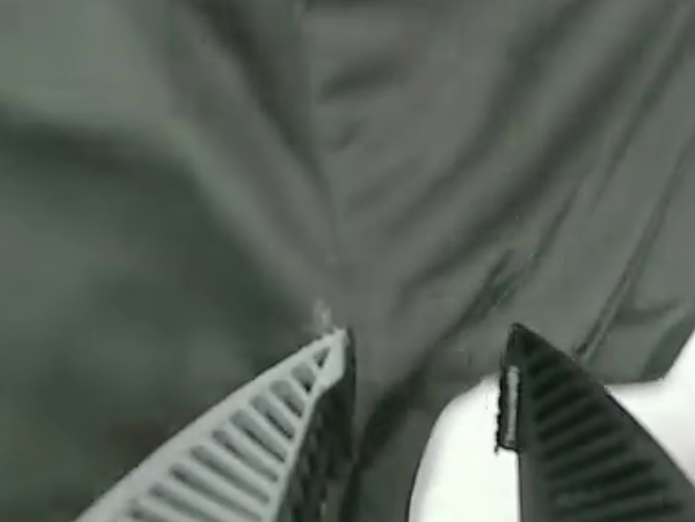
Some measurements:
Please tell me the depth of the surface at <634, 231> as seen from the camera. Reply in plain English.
From where the picture was taken, the surface at <634, 231> is about 15.5 centimetres away.
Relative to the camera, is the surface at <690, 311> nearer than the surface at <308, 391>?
No.
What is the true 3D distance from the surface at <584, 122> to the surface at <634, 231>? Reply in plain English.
The surface at <584, 122> and the surface at <634, 231> are 2.3 centimetres apart.
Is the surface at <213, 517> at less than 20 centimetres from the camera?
Yes.
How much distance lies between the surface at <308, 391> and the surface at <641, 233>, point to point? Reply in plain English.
The distance of the surface at <308, 391> from the surface at <641, 233> is about 7.7 centimetres.
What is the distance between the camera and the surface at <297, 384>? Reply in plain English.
In camera coordinates, the surface at <297, 384> has a depth of 11.7 centimetres.
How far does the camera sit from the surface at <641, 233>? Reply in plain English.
The surface at <641, 233> appears at a camera distance of 15.6 centimetres.
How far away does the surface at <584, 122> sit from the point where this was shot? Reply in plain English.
The image puts the surface at <584, 122> at a depth of 15.2 centimetres.
